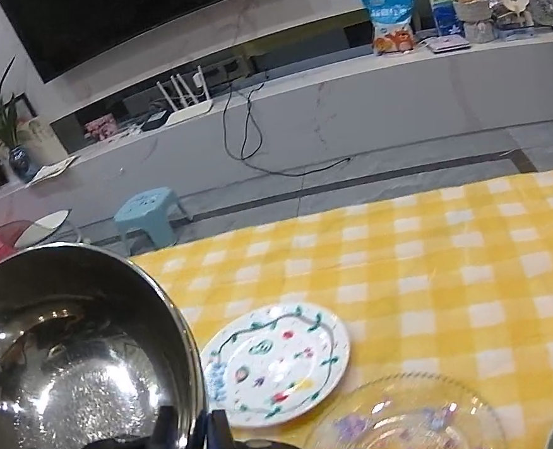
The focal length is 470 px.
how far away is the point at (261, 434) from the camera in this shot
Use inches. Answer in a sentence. The distance from the camera to the point at (261, 434) is 14.0 in.
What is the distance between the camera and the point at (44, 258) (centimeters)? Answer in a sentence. The range from the camera to the point at (44, 258) is 16.0 cm.
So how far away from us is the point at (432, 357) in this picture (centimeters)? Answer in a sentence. The point at (432, 357) is at a depth of 37.1 cm.
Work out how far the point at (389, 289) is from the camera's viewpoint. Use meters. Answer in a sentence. The distance from the camera to the point at (389, 289) is 0.460 m.
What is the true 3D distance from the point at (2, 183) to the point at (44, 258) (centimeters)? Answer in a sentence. The distance from the point at (2, 183) to the point at (44, 258) is 263.5 cm.
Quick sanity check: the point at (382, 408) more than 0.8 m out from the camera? no
